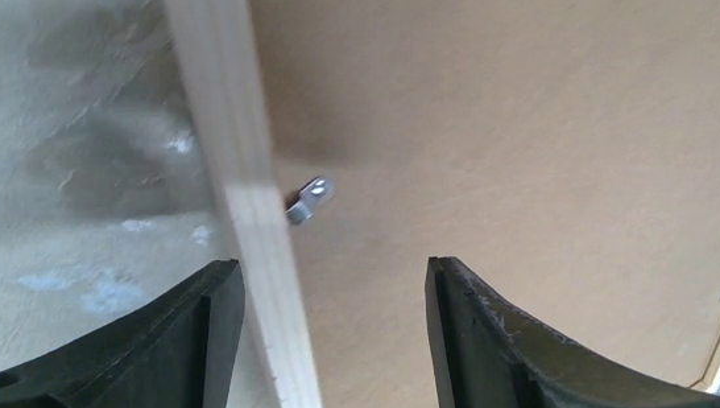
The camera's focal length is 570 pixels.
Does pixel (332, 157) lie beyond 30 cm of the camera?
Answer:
Nope
